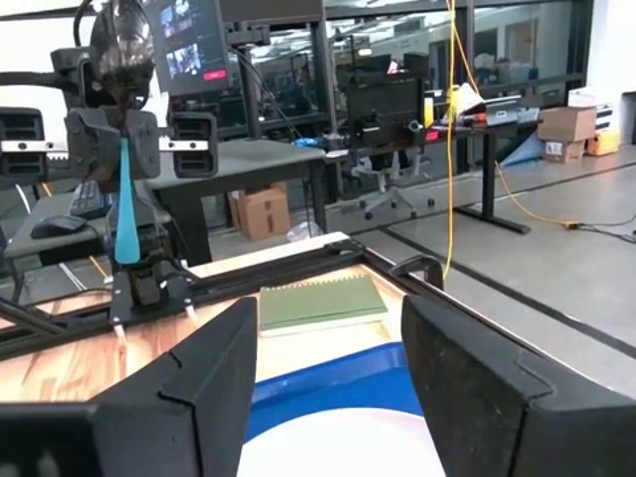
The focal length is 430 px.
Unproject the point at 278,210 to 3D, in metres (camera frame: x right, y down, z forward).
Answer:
(-0.322, -0.231, 3.518)

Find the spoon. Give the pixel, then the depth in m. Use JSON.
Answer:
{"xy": [123, 159], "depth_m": 0.364}

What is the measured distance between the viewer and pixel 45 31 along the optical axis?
2.399 meters

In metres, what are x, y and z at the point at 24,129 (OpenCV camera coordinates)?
(-0.241, -0.090, 0.340)

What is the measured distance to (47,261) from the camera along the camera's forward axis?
909 millimetres

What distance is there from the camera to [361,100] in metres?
2.310

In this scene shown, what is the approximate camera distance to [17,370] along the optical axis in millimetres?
552

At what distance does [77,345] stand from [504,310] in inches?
81.03

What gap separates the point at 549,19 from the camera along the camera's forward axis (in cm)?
483.9

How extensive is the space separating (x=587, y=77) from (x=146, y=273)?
19.679ft

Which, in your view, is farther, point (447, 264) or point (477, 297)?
point (447, 264)

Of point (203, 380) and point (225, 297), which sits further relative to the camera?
point (225, 297)

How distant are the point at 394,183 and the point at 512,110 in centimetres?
112.4

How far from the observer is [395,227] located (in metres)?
3.463

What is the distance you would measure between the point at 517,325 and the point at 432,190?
1.882 meters

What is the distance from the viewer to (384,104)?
236.1 cm

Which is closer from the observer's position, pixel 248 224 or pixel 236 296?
pixel 236 296

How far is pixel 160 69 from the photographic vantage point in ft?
4.419
